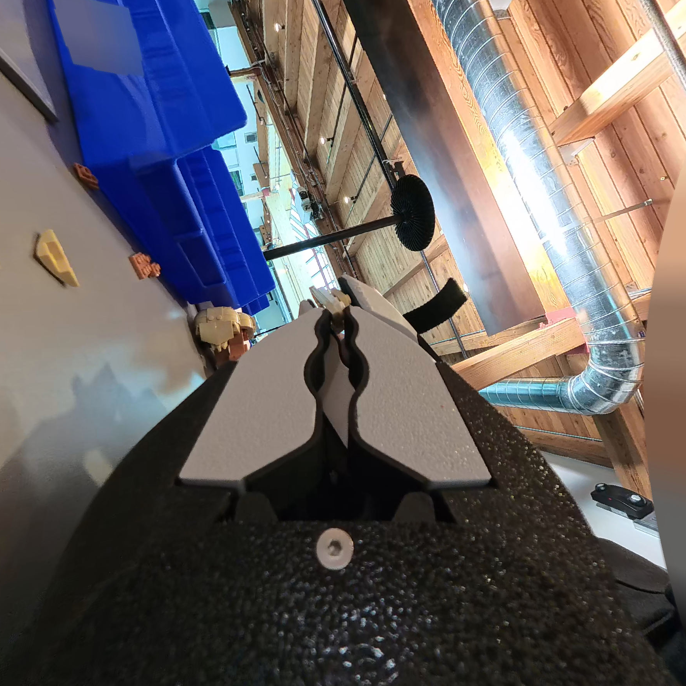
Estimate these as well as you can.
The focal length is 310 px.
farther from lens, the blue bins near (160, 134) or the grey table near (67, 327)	the blue bins
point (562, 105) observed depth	226.6 centimeters
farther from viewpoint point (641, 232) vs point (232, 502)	point (641, 232)
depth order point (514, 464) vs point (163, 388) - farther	point (163, 388)
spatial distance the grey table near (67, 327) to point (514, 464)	14.8 centimeters
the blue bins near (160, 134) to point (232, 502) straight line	22.5 centimeters
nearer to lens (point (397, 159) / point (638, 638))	point (638, 638)
